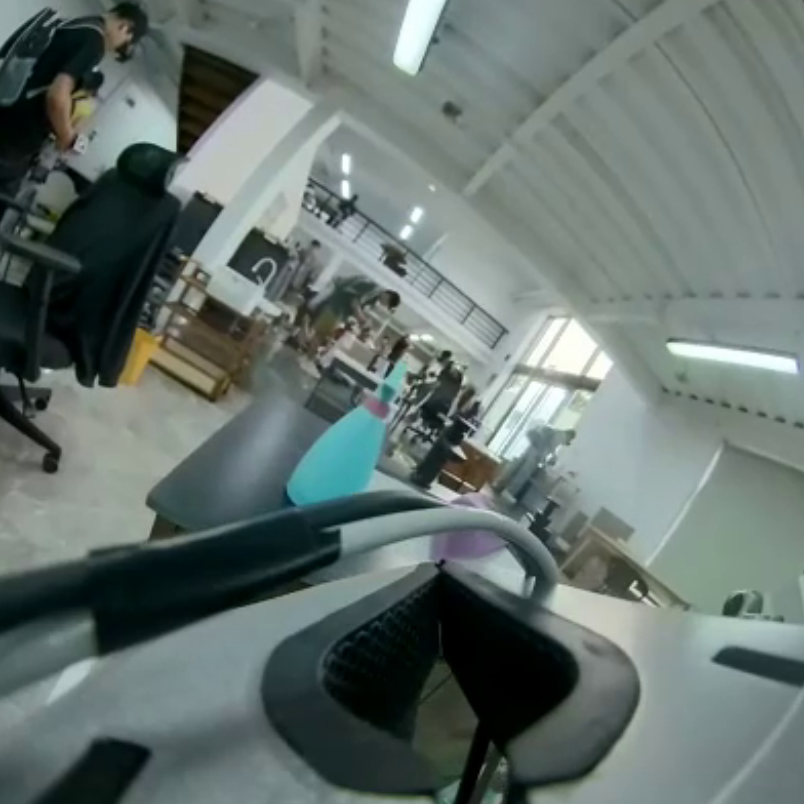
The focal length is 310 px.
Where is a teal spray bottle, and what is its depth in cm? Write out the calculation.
Pixel: (339, 462)
Edges: (336, 423), (376, 460)
Size in pixels = sqrt((376 - 336)^2 + (460 - 423)^2) = 54 px
Actual size: about 6.2 cm
Distance = focal length * actual size / size in pixels = 310 * 6.2 / 54 = 35.6 cm
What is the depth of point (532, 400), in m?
4.33
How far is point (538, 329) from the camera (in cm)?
438.0
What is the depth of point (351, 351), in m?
2.81
